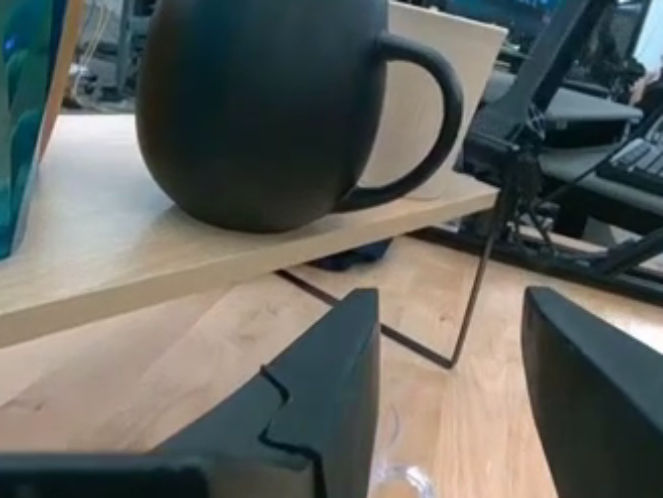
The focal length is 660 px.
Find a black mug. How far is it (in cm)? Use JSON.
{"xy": [275, 47], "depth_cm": 23.6}
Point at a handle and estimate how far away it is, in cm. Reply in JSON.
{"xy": [395, 49], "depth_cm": 26.3}
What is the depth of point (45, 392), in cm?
37.9
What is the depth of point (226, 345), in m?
0.473
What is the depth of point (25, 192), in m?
0.214
